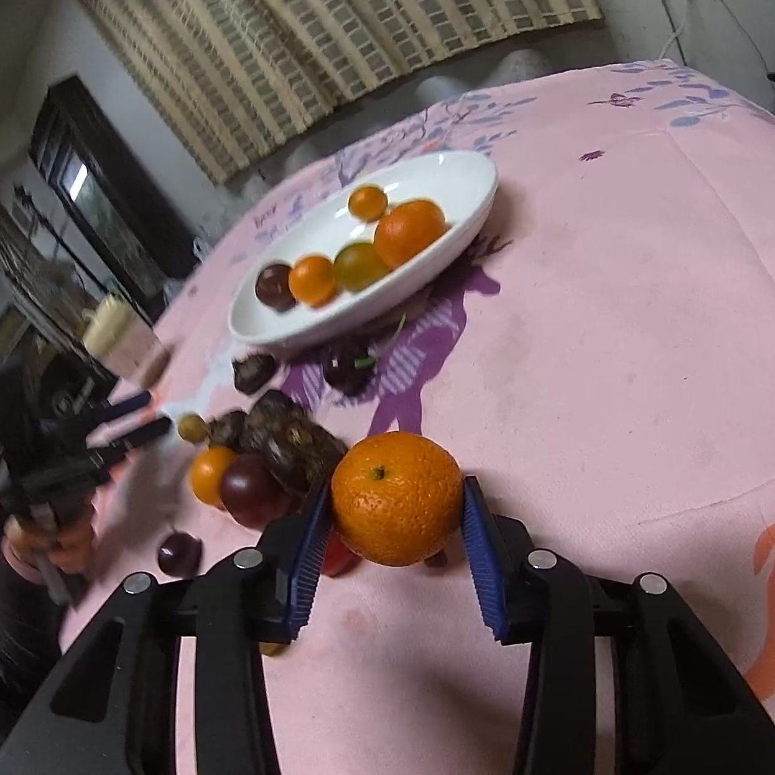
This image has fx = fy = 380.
Input: Let's figure out how wide the big orange at x=395, y=487 is. Answer in centimetres. Use a full sentence.
Output: A gripper closing on the big orange at x=395, y=487 needs an opening of about 3.9 cm.
Input: Looking at this photo, what's the depth of the big orange at x=395, y=487 (centimetres)? Use a full sentence.
Output: The big orange at x=395, y=487 sits 10.4 cm from the camera.
Input: I'm wondering how far the white plate at x=458, y=181 is from the big orange at x=395, y=487. Answer in centimetres. Use a full sentence.
Output: The Euclidean distance from the big orange at x=395, y=487 to the white plate at x=458, y=181 measures 28.6 cm.
Input: i need the depth for the white plate at x=458, y=181
Answer in centimetres. Use a full sentence.
Output: Seen from the camera, the white plate at x=458, y=181 lies at a depth of 29.4 cm.
